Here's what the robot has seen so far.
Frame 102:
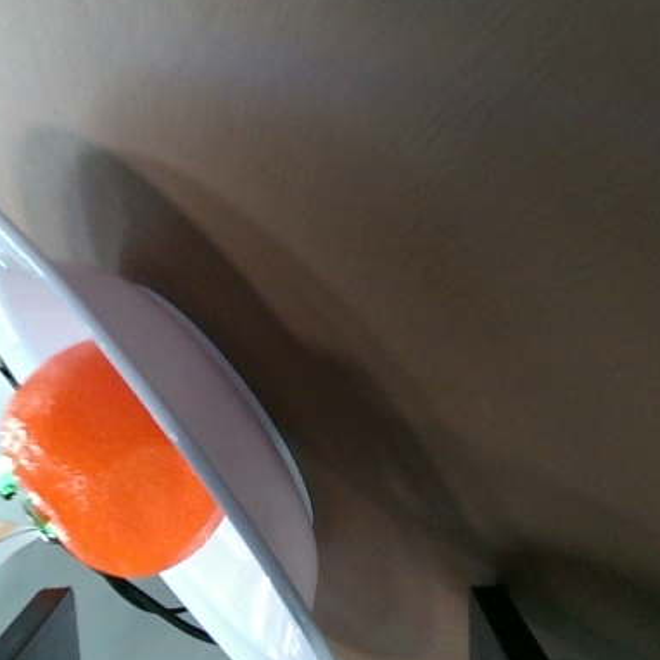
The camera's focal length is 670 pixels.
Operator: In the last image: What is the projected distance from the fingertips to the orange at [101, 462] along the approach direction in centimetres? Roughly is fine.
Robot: 1 cm
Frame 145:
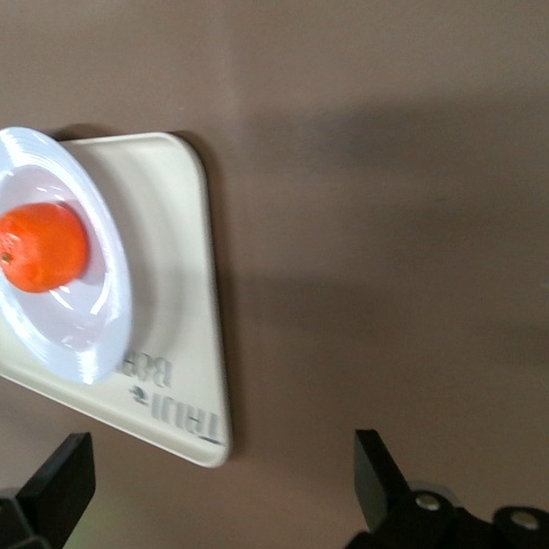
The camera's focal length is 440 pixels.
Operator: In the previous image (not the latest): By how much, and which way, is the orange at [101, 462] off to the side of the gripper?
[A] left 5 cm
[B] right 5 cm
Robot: [A]
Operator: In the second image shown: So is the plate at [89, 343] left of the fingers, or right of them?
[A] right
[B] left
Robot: [B]
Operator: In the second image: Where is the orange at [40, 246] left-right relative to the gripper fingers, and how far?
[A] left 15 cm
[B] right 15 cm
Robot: [A]
